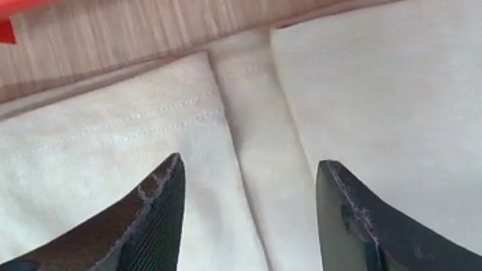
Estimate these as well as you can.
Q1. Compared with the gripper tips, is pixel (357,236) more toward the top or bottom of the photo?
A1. Bottom.

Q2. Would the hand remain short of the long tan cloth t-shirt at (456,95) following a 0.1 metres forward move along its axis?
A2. No.

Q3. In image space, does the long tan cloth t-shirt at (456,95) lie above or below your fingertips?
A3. Above.

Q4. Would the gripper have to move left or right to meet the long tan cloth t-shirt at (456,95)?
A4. right

